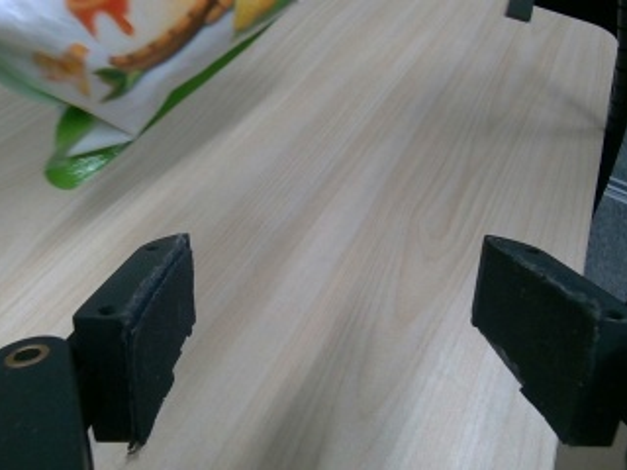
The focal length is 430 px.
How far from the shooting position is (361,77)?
0.29 metres

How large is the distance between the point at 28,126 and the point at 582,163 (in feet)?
1.05

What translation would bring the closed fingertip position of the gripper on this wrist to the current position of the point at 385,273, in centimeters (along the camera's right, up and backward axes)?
(2.7, -1.0, -8.3)

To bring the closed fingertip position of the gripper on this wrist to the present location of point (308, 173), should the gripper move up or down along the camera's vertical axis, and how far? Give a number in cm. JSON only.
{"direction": "up", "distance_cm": 4.1}

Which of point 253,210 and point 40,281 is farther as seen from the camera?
point 253,210

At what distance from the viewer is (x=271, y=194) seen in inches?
8.54

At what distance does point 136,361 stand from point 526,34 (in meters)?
0.39

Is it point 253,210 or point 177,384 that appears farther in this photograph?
point 253,210

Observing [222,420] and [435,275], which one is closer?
[222,420]

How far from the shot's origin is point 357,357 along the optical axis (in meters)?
0.17

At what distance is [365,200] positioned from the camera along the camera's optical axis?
0.22 metres

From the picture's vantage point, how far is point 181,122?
241mm

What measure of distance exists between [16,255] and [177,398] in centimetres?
9.8

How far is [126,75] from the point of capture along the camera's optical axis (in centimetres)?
13.9

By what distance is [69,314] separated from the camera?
0.17 metres

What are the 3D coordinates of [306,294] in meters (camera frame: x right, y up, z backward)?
(-0.003, -0.026, -0.186)

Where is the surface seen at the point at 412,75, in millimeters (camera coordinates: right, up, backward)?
(68, 110, -294)

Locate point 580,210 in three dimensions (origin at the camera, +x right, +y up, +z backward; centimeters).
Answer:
(14.5, 1.3, -23.5)

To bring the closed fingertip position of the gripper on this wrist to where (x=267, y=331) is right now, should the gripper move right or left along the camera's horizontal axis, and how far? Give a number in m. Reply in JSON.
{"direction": "left", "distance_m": 0.024}

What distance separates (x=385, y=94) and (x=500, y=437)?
20.5cm

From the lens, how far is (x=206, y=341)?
6.61 inches

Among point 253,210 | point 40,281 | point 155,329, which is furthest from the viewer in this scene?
point 253,210

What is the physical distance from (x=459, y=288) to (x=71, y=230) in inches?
7.07

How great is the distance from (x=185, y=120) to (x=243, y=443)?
0.576 ft

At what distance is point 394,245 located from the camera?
0.21 metres

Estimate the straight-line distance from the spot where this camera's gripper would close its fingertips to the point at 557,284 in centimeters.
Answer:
5.3

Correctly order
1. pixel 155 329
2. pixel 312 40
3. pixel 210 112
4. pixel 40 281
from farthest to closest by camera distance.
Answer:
pixel 312 40
pixel 210 112
pixel 40 281
pixel 155 329
